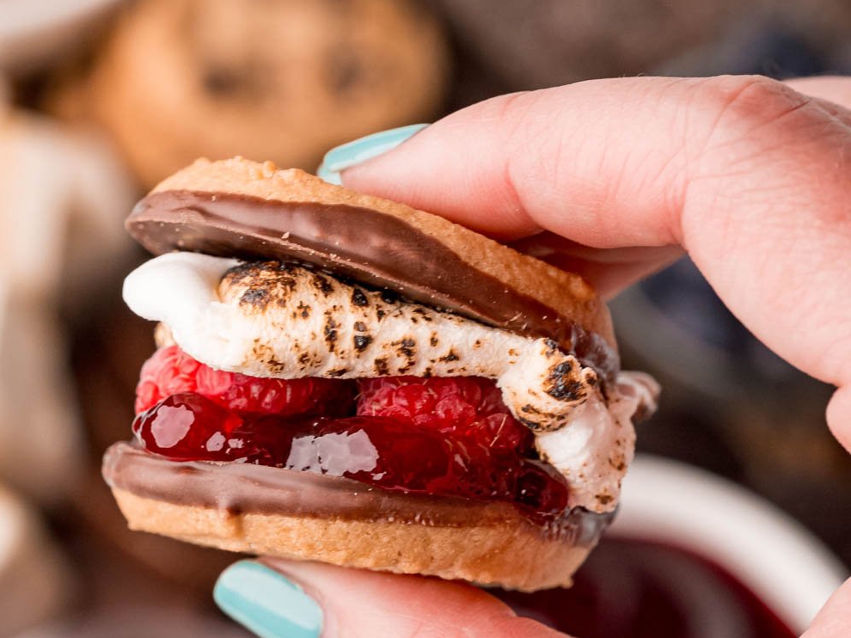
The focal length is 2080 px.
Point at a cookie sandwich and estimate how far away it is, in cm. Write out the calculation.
Pixel: (369, 387)
Edge pixels: (127, 303), (624, 470)
Size in pixels = √((624 − 127)² + (470 − 303)²) = 524 px
Actual size ≈ 6.0 cm
Depth = focal length × actual size / size in pixels = 2080 × 6.0 / 524 = 23.8 cm
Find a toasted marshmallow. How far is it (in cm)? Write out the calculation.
Pixel: (394, 345)
Edge pixels: (129, 275), (630, 429)
Size in pixels = √((630 − 129)² + (429 − 275)²) = 524 px
Actual size ≈ 6.0 cm
Depth = focal length × actual size / size in pixels = 2080 × 6.0 / 524 = 23.8 cm
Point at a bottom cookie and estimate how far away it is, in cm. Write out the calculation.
Pixel: (384, 540)
Edge pixels: (125, 517), (584, 554)
Size in pixels = √((584 − 125)² + (554 − 517)²) = 460 px
Actual size ≈ 5.2 cm
Depth = focal length × actual size / size in pixels = 2080 × 5.2 / 460 = 23.5 cm
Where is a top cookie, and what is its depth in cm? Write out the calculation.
Pixel: (373, 251)
Edge pixels: (156, 190), (610, 321)
Size in pixels = √((610 − 156)² + (321 − 190)²) = 473 px
Actual size ≈ 5.3 cm
Depth = focal length × actual size / size in pixels = 2080 × 5.3 / 473 = 23.3 cm
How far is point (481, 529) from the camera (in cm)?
23.5
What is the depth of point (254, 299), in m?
0.24
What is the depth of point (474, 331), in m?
0.24
